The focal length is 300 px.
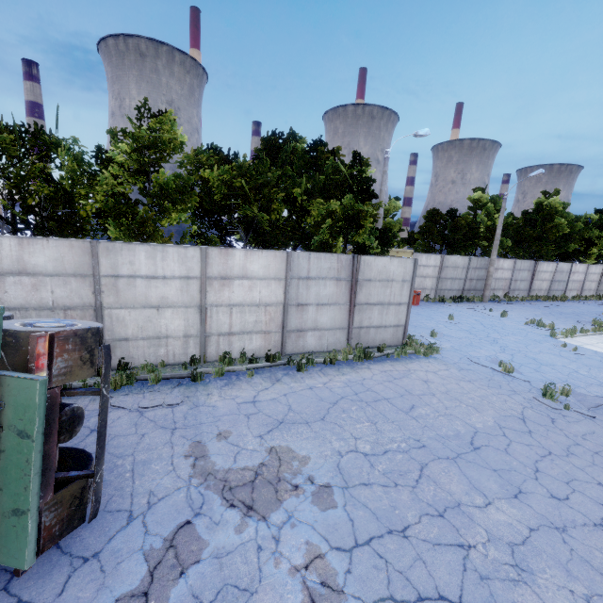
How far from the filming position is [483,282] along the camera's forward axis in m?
26.6

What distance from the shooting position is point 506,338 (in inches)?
603

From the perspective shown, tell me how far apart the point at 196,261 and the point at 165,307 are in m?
1.66

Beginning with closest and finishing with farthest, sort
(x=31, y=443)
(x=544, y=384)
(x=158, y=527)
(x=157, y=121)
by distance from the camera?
(x=31, y=443)
(x=158, y=527)
(x=157, y=121)
(x=544, y=384)

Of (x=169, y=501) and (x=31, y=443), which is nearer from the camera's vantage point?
(x=31, y=443)

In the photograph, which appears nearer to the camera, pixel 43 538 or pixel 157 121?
pixel 43 538

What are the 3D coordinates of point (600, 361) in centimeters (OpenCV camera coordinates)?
(1280, 256, 1290)

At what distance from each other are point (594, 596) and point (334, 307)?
344 inches

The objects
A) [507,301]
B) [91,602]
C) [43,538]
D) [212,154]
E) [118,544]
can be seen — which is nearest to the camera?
[91,602]

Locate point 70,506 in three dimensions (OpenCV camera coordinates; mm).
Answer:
(-3084, 2732, 4020)

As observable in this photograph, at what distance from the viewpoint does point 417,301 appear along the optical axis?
72.2 ft

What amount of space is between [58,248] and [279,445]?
7376 mm

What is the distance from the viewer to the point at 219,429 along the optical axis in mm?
6605

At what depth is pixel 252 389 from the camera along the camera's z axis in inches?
330

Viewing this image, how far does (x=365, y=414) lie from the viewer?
25.0 ft

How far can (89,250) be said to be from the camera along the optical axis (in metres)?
8.00

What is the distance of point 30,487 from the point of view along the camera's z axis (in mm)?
3094

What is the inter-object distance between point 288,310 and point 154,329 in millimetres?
4341

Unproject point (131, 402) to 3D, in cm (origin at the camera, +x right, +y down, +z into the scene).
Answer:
(-412, 246, 731)

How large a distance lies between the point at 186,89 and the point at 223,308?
8526cm

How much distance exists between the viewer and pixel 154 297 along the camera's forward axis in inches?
347

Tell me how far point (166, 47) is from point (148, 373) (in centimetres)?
8638

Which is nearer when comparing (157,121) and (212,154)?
(157,121)
